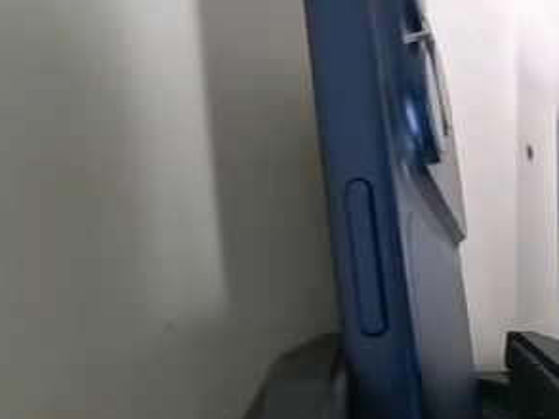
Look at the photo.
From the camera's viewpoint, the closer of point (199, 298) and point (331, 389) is point (331, 389).
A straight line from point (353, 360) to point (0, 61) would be 5 cm long.
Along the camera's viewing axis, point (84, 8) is 10 cm out.
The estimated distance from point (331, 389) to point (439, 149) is 4 cm.
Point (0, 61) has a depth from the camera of 9 cm.
